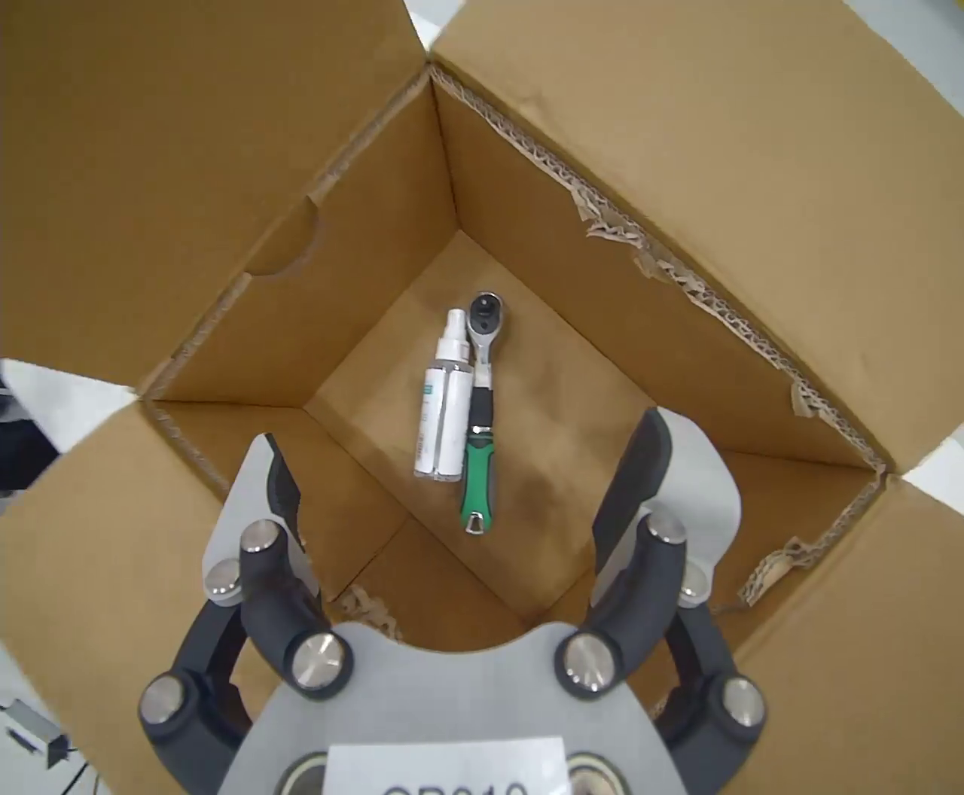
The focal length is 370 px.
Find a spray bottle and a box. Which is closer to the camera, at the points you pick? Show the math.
Spray bottle: at (446, 396), depth: about 28.6 cm
Box: at (711, 211), depth: about 15.6 cm
Depths: 15.6 < 28.6
Closer to the camera: box
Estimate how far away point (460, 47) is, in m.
0.17
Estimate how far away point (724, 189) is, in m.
0.15
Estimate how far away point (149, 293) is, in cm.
15.9
